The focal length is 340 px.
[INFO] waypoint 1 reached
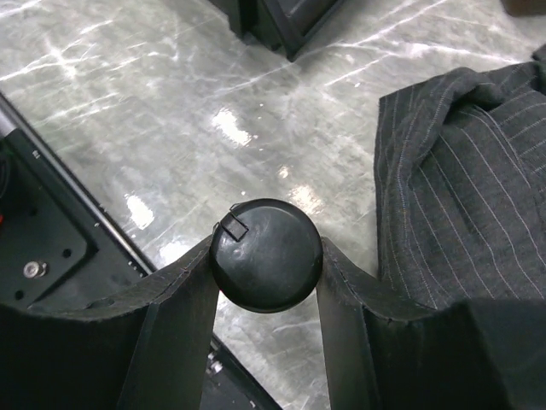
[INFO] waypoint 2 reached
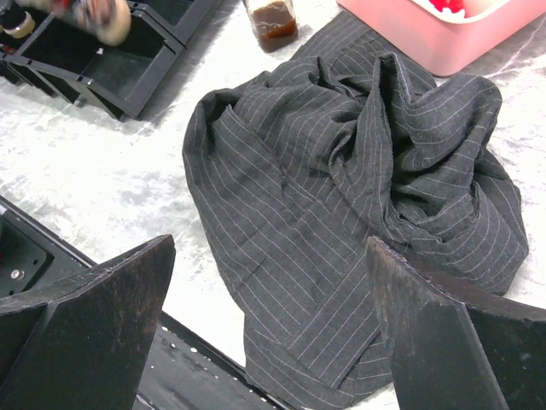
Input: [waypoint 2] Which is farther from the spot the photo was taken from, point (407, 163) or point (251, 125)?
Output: Point (251, 125)
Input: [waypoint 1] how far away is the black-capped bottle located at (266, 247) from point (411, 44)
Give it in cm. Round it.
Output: About 23 cm
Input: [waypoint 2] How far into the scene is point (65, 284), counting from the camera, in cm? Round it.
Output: About 9 cm
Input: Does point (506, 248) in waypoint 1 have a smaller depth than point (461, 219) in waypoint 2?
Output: Yes
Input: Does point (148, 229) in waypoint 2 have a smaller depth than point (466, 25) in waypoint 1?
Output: No
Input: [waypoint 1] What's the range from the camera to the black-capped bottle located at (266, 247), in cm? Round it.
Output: About 13 cm
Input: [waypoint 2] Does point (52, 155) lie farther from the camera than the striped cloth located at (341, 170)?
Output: Yes
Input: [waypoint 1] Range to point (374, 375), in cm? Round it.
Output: About 6 cm
